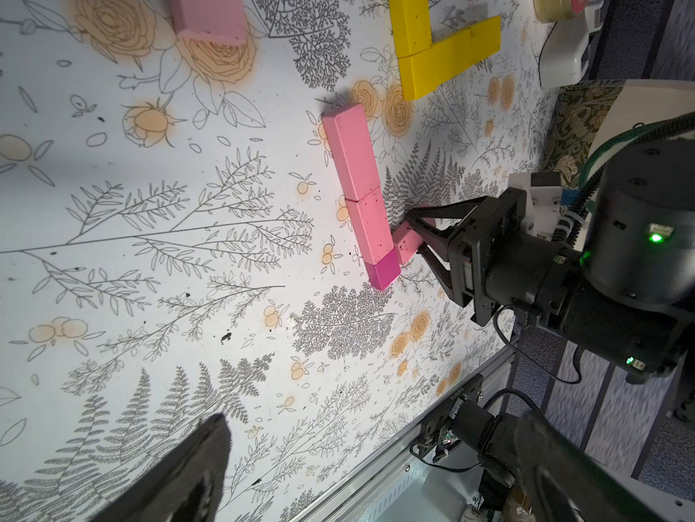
the pink block seen at (345, 124) side-to-side offset (cm; count right as positive) ... -1.6
the pink brick seen at (369, 219) from gripper fingertips (cm) ... 16.8
the pink block seen at (345, 124) depth (from camera) (cm) ... 20.3
